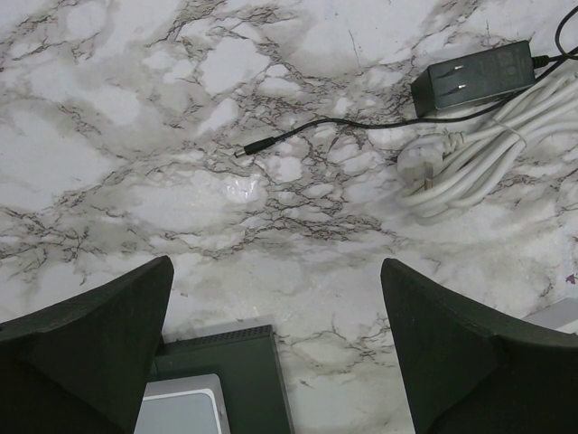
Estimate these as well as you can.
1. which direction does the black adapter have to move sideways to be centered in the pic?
left
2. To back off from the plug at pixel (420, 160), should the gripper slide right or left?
left
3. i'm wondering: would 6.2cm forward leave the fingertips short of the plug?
Yep.
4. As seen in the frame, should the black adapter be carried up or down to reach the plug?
down
